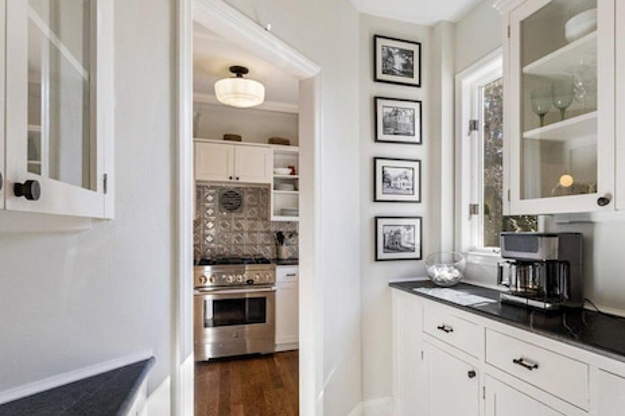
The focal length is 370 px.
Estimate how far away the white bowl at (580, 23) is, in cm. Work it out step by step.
Edge pixels: (564, 32), (597, 17)
Actual size ~ 14.5 cm
Size in the image = sqrt((597 - 564)**2 + (32 - 17)**2) = 36 px
Depth = focal length * actual size / size in the image = 370 * 14.5 / 36 = 149.0 cm
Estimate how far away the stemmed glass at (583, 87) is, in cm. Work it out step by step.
Edge pixels: (582, 59), (585, 110)
Actual size ~ 21.0 cm
Size in the image = sqrt((585 - 582)**2 + (110 - 59)**2) = 51 px
Depth = focal length * actual size / size in the image = 370 * 21.0 / 51 = 152.4 cm
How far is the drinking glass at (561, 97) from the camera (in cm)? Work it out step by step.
Edge pixels: (562, 79), (563, 119)
Actual size ~ 17.5 cm
Size in the image = sqrt((563 - 562)**2 + (119 - 79)**2) = 40 px
Depth = focal length * actual size / size in the image = 370 * 17.5 / 40 = 161.9 cm
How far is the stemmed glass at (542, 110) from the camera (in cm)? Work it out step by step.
Edge pixels: (540, 89), (540, 126)
Actual size ~ 17.4 cm
Size in the image = 126 - 89 = 37 px
Depth = focal length * actual size / size in the image = 370 * 17.4 / 37 = 174.0 cm
